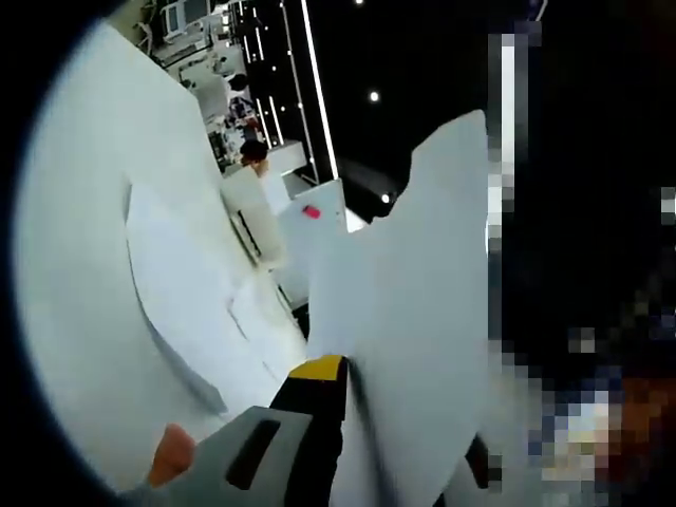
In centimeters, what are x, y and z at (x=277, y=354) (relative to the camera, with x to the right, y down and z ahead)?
(-17.1, 21.1, 41.9)

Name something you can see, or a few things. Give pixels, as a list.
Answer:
- worktop (74, 264)
- lifted paper sheets (423, 317)

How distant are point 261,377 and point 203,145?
2.425 feet

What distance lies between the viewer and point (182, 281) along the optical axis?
0.171 metres

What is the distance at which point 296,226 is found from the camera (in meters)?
1.287

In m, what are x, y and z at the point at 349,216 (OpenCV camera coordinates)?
(-0.182, -0.851, 4.816)

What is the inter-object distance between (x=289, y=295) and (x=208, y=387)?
1.541 m

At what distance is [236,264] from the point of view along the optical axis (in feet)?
1.554

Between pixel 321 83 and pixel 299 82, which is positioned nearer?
pixel 321 83

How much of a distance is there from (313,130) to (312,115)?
363mm

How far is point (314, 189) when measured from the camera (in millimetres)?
1203

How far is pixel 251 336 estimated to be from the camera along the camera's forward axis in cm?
32.2

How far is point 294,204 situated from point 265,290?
1.921 ft

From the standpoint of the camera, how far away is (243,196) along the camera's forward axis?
68.9 centimetres

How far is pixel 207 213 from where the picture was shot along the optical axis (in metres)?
0.385

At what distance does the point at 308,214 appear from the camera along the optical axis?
1284mm

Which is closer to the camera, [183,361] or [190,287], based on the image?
[183,361]

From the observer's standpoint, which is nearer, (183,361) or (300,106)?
(183,361)
